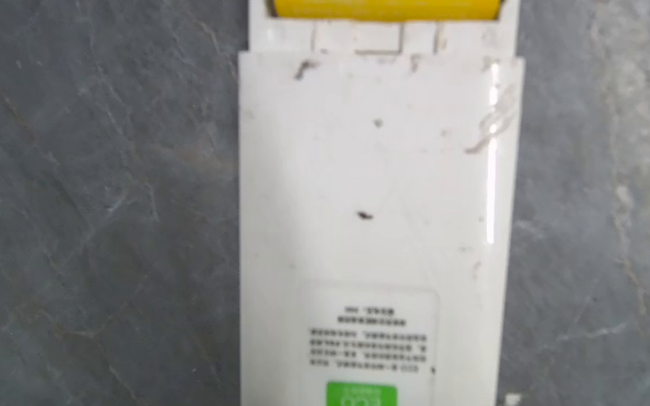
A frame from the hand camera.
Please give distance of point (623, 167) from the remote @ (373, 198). 5.7 centimetres.
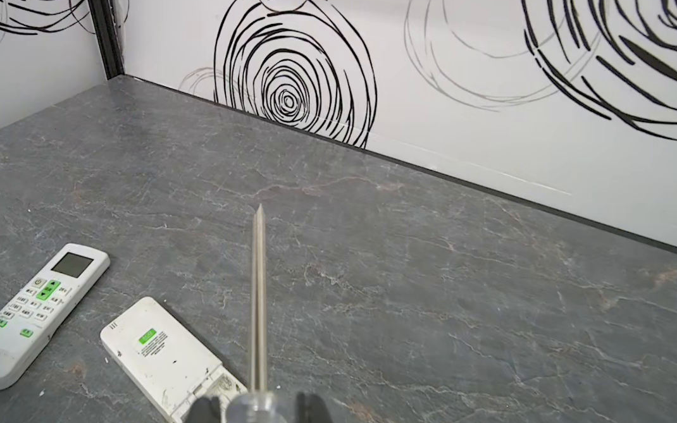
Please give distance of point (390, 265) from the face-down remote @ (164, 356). 23.7 centimetres.
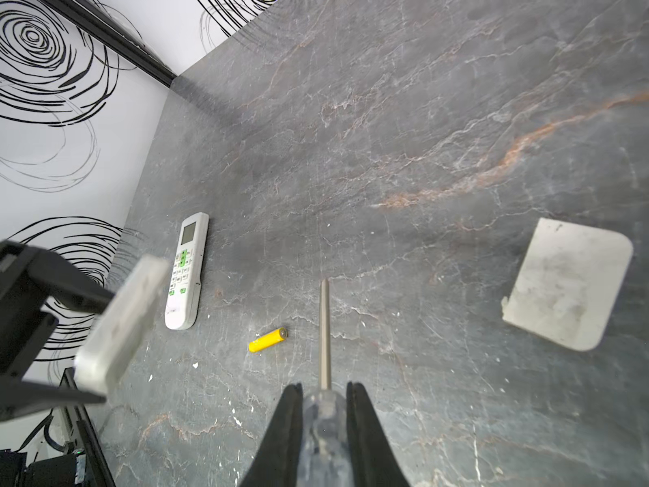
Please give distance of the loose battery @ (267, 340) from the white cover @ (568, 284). 21.6 centimetres.
